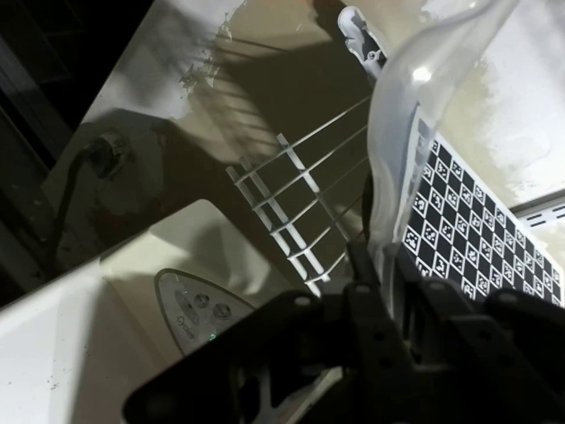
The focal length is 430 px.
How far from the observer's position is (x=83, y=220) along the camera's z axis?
120.2 cm

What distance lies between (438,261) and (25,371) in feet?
1.422

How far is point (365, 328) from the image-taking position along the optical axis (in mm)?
100

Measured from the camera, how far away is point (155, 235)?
506 mm

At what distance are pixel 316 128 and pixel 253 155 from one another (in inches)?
5.67

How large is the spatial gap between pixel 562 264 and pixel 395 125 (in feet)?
1.723

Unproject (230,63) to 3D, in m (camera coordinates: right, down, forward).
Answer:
(-0.083, -0.237, 0.698)

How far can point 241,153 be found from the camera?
0.779 metres

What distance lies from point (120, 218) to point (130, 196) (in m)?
0.099

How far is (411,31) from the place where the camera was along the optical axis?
20.70 inches

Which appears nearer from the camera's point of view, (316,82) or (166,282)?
(166,282)

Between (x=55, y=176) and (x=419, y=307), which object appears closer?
(x=419, y=307)

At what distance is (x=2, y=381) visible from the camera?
451 mm

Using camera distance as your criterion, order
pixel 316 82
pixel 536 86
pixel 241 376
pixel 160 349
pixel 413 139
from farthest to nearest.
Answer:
pixel 316 82 > pixel 160 349 > pixel 536 86 > pixel 413 139 > pixel 241 376

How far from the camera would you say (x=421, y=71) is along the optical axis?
0.145 m

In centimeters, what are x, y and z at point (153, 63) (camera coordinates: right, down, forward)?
(-23.1, -26.6, 78.7)

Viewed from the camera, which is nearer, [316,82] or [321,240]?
[321,240]

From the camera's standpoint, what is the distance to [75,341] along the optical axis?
19.68 inches

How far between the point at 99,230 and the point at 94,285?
70.7cm

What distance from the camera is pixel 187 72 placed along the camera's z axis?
2.474 ft

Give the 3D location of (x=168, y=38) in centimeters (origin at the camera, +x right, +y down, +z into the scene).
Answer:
(-19.3, -29.3, 74.0)

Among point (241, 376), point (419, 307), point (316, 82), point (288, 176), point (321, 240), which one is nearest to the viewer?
point (241, 376)

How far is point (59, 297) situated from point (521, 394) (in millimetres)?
525
